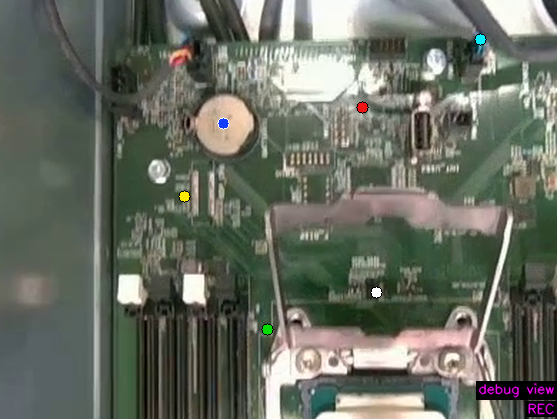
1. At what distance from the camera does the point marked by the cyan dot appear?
16.8 centimeters.
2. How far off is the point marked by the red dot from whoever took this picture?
19.3 centimeters.
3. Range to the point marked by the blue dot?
19.3 centimeters.
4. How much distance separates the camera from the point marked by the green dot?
18.9 centimeters.
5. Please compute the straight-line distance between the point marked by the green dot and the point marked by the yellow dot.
5.3 centimeters.
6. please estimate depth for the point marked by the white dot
18.6 centimeters.
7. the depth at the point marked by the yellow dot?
19.9 centimeters.
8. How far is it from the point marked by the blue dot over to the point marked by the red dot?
4.7 centimeters.
